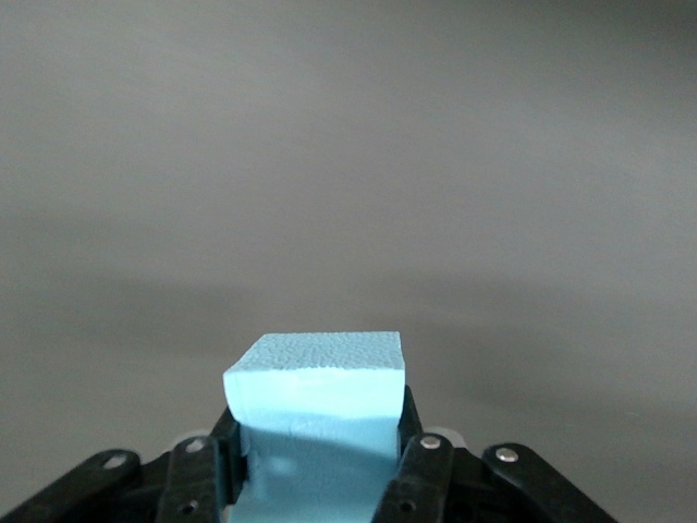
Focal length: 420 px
> Locate a blue block and estimate the distance from the camera (cm). Not visible? Then just say "skip".
x=315, y=375, 13.2 cm
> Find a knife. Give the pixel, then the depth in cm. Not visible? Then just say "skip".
skip
